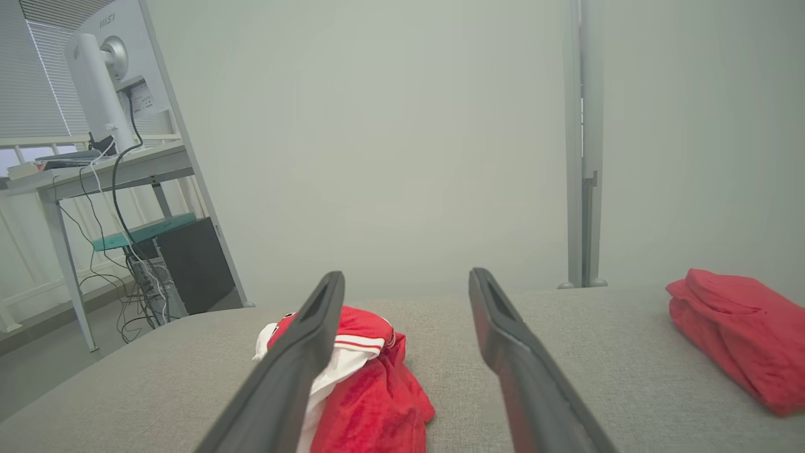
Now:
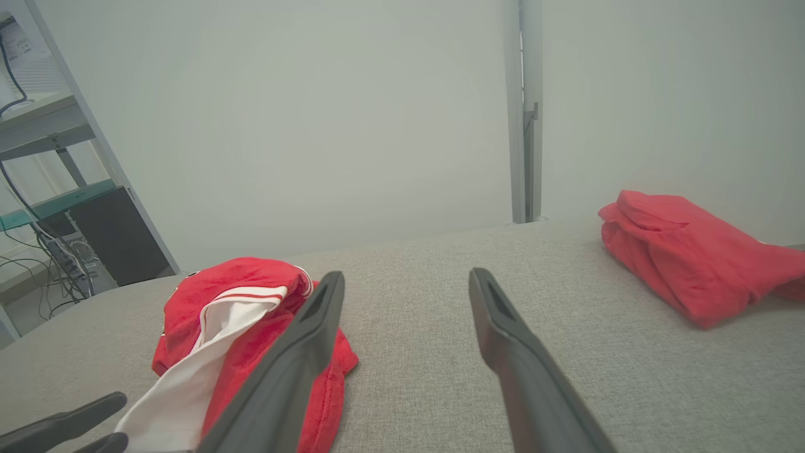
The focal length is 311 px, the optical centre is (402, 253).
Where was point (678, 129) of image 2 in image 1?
[745, 201]
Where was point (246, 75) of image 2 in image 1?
[329, 137]
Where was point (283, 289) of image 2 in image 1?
[381, 341]
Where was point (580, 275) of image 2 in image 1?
[649, 349]
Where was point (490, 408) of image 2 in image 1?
out of view
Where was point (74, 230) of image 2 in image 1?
[157, 255]
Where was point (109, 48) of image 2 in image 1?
[219, 110]
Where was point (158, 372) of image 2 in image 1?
hidden
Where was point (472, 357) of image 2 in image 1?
hidden
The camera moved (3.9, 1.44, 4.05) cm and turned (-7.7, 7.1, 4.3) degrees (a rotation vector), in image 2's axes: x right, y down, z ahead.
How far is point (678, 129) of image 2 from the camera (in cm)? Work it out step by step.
Same point in image 1: (745, 201)
Lens distortion: too large to triangulate
Depth ≈ 63.8 cm
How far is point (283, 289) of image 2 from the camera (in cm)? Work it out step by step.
Same point in image 1: (381, 341)
Lens distortion: small
Corrected for the turn = (381, 341) rotated by (7.7, -7.1, -4.3) degrees = (348, 301)
Shift in x = 348 - 283 = 65 px
Pixels from centre = 348 - 402 = -54 px
Depth = (focal length × move right - pixels from centre × move ahead) / shift = (311 × 3.9 - (-54) × 4.05) / 65 = (1212.9 - (-218.7)) / 65 = 1431.6 / 65 = 22.0 cm
